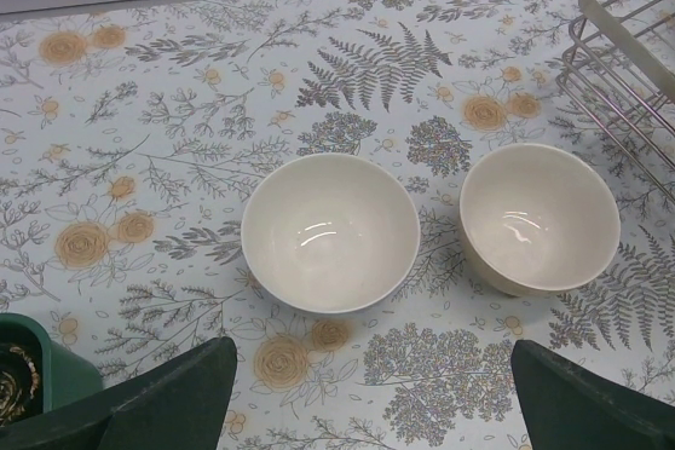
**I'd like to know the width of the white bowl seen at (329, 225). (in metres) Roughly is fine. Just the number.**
0.12

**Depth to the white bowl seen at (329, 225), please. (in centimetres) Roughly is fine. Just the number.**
36

